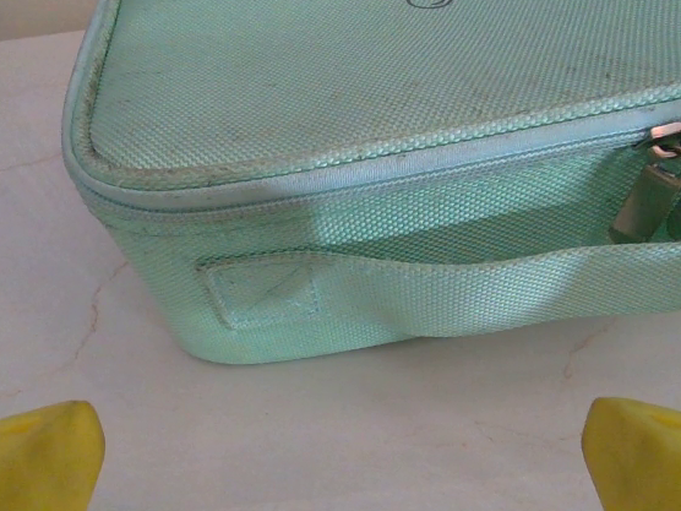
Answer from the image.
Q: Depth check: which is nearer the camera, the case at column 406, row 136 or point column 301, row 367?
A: It looks like the case at column 406, row 136 is nearer.
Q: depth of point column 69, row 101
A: Roughly 13.5 centimetres.
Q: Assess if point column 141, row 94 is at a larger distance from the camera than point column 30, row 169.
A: no
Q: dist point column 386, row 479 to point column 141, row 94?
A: Around 13.3 centimetres.
